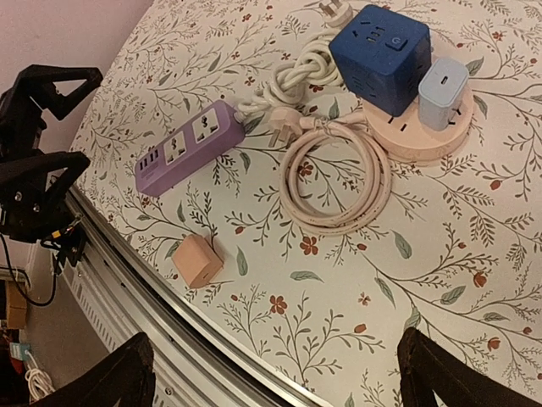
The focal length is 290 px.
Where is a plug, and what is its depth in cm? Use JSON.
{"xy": [284, 118], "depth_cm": 25.9}
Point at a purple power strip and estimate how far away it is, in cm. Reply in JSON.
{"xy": [213, 131], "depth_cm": 30.5}
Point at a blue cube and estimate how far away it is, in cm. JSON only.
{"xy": [381, 52], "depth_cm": 17.3}
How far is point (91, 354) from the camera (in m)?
0.378
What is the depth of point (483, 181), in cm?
20.0
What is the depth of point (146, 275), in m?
0.350
